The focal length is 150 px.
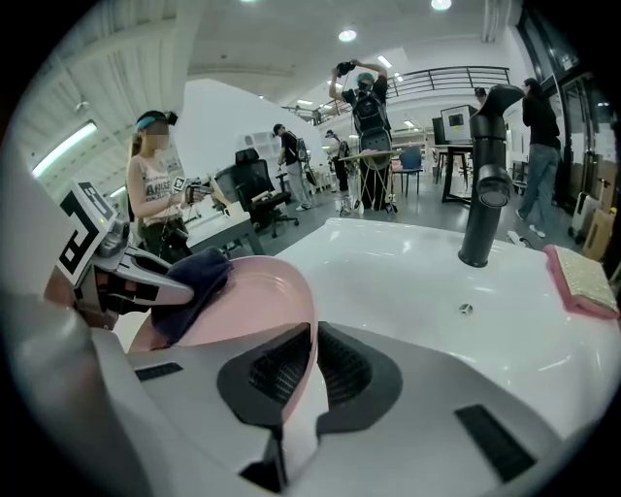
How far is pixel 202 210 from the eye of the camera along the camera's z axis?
6.430ft

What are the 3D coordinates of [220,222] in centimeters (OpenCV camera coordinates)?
(-67.9, -20.3, 95.0)

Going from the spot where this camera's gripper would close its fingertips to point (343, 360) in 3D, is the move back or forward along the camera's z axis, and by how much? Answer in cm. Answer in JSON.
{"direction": "back", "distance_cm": 3.0}

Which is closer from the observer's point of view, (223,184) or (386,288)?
(386,288)

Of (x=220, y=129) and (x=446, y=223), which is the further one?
(x=220, y=129)

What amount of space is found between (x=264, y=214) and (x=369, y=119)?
1.629 m

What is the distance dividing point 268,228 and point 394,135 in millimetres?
4822

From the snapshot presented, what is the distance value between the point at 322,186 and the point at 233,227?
392.5cm

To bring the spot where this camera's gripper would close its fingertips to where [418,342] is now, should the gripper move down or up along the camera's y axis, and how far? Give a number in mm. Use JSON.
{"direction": "down", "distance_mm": 41}

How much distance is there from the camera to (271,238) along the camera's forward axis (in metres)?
1.824

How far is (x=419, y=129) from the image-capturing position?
3.032 m

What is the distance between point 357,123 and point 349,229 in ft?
5.371

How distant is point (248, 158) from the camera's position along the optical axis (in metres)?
1.703

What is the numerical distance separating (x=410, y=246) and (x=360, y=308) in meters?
0.134

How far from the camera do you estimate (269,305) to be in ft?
0.534

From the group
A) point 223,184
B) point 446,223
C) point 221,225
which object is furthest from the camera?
point 223,184

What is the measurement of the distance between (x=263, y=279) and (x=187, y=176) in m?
2.756

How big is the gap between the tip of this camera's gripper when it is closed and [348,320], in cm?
8.0

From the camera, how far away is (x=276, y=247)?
5.164ft

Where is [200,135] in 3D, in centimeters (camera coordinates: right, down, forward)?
(-194.2, -196.6, 173.3)

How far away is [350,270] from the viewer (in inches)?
8.75

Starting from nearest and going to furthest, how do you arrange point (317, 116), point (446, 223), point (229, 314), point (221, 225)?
point (229, 314), point (221, 225), point (446, 223), point (317, 116)

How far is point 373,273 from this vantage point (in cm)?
20.5

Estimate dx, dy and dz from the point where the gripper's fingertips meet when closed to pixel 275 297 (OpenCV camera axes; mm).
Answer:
(-39, 2, 59)

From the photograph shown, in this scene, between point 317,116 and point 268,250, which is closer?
point 268,250

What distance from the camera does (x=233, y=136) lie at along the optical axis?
2.207m

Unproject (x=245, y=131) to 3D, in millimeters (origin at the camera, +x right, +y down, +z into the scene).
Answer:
(-1432, -2459, 2369)
